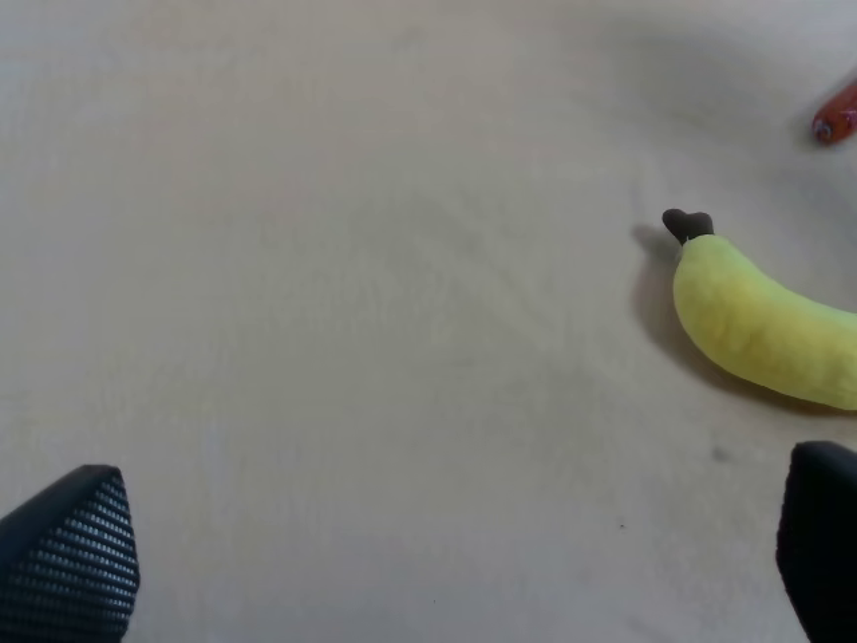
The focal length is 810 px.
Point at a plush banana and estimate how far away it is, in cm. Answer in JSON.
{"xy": [786, 342], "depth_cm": 38.8}
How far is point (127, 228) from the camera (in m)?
0.462
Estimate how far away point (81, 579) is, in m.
0.105
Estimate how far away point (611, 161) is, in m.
0.512
